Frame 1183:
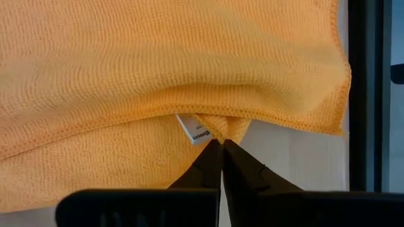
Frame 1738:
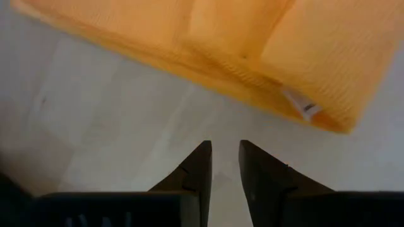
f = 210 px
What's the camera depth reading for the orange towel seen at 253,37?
~11.5 centimeters
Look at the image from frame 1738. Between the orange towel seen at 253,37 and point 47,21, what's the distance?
~13.7 centimeters
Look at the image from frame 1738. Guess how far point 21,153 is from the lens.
~15.1 centimeters
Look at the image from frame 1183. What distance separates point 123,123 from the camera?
~11.1 centimeters
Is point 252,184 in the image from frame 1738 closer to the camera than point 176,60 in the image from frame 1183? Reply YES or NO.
YES
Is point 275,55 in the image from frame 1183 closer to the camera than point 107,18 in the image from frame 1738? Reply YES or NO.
YES
